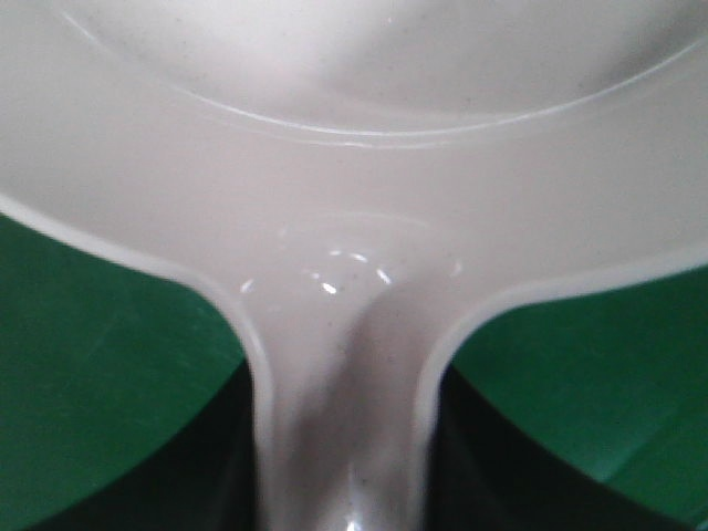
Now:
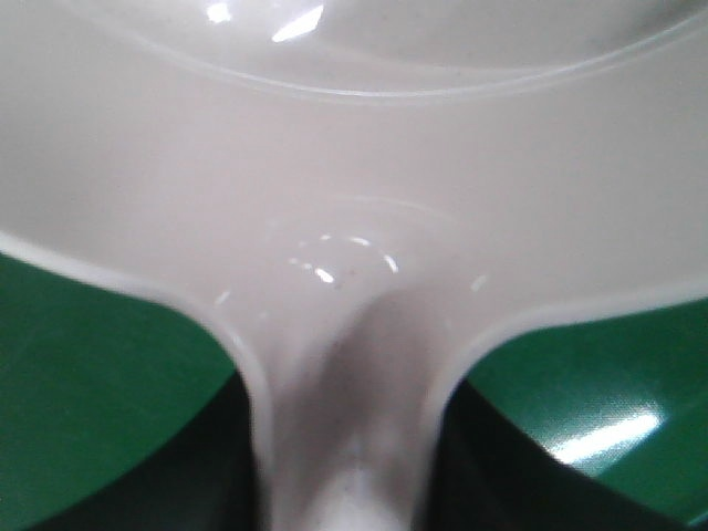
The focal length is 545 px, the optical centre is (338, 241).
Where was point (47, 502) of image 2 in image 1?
hidden
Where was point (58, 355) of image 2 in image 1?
[135, 353]
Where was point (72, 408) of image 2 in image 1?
[146, 405]
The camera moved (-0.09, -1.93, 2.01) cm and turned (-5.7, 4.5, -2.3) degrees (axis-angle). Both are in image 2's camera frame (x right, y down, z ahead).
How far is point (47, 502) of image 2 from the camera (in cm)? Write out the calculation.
Same point in image 1: hidden, so can't triangulate
Depth by eye ≈ 22.1 cm
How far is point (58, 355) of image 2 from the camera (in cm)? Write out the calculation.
Same point in image 1: (135, 353)
Lens distortion: small
With the camera's turn undone = (135, 353) rotated by (5.7, -4.5, 2.3) degrees = (85, 291)
Parallax in y = 291 - 355 = -64 px
Pixels from centre = 291 - 241 = 50 px
Depth = (focal length × move down - pixels from centre × move ahead) / parallax = (545 × (-1.93) - 50 × 2.01) / (-64) = (-1051.85 - 100.5) / (-64) = -1152.35 / (-64) = 18.0 cm
